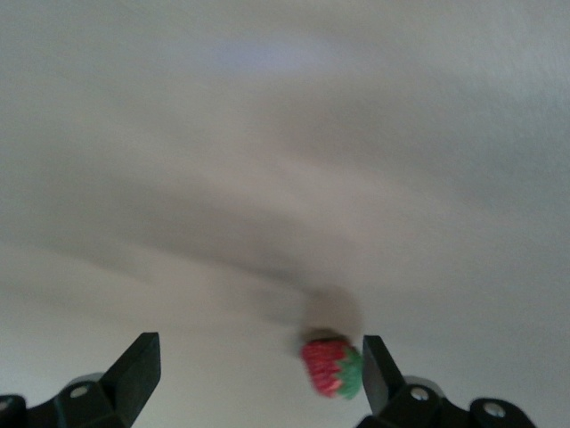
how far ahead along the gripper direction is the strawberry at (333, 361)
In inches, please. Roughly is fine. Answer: I'd say 1 inch.
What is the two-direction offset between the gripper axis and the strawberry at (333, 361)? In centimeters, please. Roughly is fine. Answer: Shift 4 centimeters right and 3 centimeters down.
